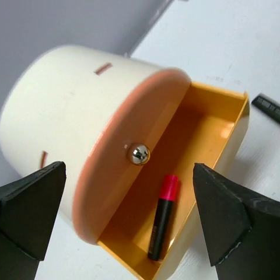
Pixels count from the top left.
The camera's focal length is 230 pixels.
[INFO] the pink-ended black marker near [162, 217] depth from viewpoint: 29 centimeters
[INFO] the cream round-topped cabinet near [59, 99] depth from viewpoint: 24 centimeters
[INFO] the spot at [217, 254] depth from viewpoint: 11 centimeters
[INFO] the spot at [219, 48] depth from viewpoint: 48 centimeters
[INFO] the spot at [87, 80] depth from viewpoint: 23 centimeters
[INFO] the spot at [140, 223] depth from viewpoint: 31 centimeters
